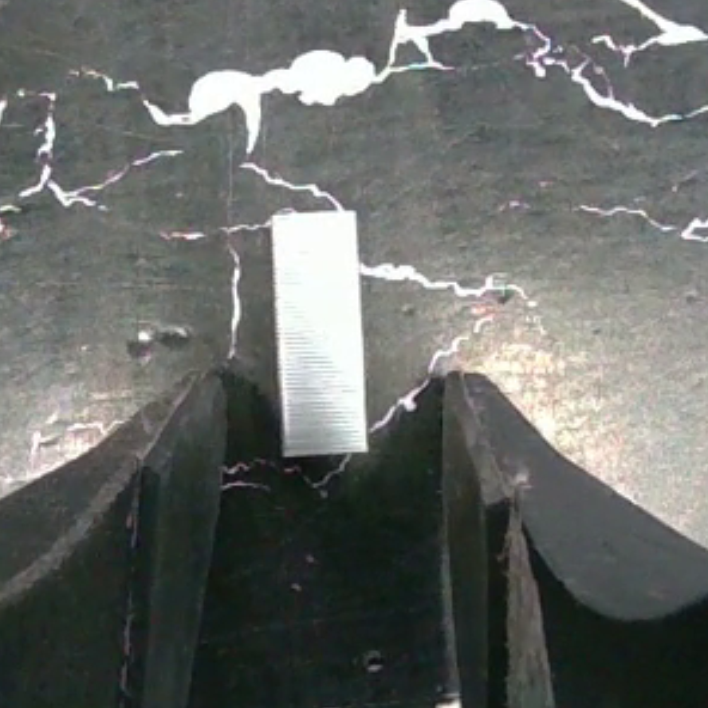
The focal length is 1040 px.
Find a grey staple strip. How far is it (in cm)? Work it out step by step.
Location: (319, 326)
Edges: (312, 214), (326, 453)
Size in the image = √((326 − 312)² + (453 − 214)²) = 239 px
Actual size ≈ 3.6 cm
Depth = focal length × actual size / size in the image = 1040 × 3.6 / 239 = 15.7 cm
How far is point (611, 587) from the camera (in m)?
0.070
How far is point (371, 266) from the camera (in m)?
0.157
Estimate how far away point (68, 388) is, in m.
0.152
